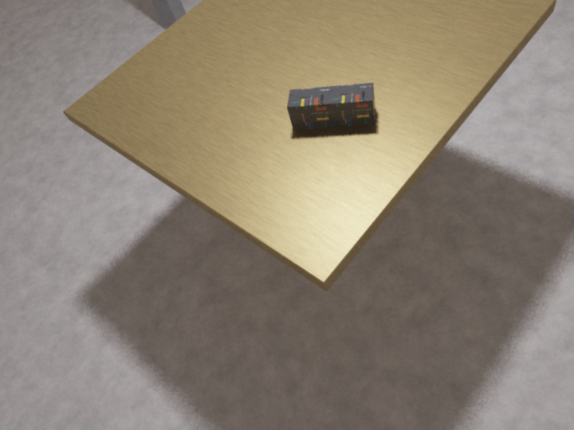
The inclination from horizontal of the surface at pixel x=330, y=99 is 2 degrees.
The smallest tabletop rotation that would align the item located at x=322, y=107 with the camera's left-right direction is 7 degrees.
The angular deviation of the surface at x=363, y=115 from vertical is 0 degrees.
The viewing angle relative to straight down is 37 degrees.
